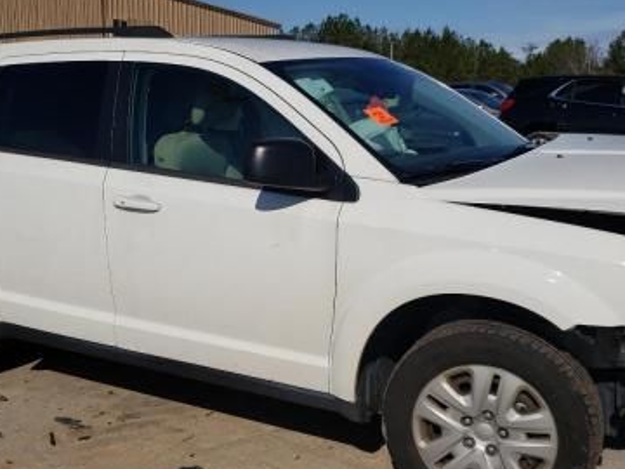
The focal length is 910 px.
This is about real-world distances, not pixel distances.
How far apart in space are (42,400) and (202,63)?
1971 mm

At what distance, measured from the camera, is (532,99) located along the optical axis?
571 inches

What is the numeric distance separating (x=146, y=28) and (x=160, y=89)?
21.2 inches

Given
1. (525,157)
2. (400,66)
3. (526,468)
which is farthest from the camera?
(400,66)

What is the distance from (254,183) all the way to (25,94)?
1.61m

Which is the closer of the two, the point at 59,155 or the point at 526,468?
the point at 526,468

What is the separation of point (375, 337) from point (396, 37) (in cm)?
7044

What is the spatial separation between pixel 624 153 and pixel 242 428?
216 centimetres

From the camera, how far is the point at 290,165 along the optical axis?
3499mm

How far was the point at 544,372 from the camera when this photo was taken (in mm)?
3227

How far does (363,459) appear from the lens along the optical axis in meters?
4.04

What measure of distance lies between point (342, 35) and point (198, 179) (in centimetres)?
6474

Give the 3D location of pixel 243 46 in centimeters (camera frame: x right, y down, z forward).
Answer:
(-33, -89, 432)

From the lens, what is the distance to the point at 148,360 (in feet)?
13.8

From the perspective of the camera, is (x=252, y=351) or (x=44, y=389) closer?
(x=252, y=351)

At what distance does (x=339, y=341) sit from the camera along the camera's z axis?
364 cm

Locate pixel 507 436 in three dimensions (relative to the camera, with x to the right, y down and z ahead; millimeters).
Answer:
(714, 741, 3346)

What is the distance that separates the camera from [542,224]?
328 cm

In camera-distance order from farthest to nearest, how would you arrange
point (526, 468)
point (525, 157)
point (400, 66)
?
point (400, 66) > point (525, 157) > point (526, 468)

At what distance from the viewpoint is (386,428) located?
3562 millimetres

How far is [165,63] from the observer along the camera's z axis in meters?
4.21

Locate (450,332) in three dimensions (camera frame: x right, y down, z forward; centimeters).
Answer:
(51, 37, 340)

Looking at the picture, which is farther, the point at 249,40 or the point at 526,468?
the point at 249,40
